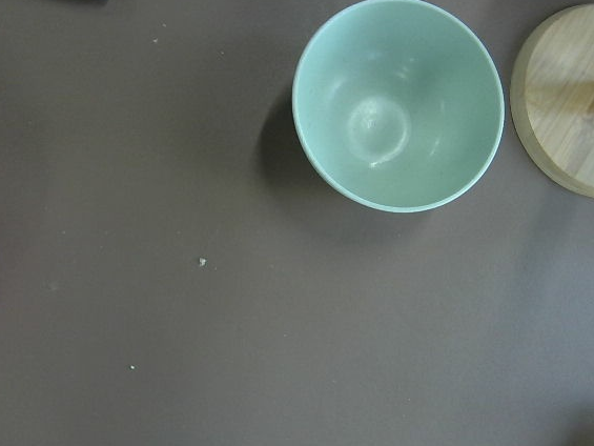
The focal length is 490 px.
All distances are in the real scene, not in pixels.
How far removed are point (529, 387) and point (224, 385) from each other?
220 millimetres

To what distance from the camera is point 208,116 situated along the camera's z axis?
13.30 inches

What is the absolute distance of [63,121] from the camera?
1.066 ft

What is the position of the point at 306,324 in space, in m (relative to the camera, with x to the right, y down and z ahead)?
(0.007, 0.070, 0.338)

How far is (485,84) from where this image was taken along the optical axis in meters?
0.311

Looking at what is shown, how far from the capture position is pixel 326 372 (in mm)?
338

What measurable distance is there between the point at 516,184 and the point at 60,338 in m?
0.339

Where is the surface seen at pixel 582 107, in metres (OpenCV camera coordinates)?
(0.213, -0.086, 0.363)

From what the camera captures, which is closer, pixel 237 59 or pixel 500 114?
pixel 500 114

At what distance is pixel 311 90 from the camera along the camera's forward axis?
12.29 inches

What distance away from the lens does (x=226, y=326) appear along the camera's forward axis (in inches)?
13.03

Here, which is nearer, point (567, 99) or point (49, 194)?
point (49, 194)

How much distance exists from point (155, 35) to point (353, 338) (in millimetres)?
253

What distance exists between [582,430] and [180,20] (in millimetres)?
416

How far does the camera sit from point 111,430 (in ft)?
1.042

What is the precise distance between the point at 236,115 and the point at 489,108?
16.8cm

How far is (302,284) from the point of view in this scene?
1.114 ft

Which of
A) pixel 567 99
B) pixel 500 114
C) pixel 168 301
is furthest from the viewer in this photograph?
pixel 567 99

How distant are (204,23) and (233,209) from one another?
13.3cm

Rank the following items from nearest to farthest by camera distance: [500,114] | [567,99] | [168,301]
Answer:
[500,114]
[168,301]
[567,99]

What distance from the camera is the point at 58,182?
0.322 meters

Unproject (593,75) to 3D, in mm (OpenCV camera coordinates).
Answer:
(223, -111, 365)

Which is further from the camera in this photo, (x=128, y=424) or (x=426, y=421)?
(x=426, y=421)
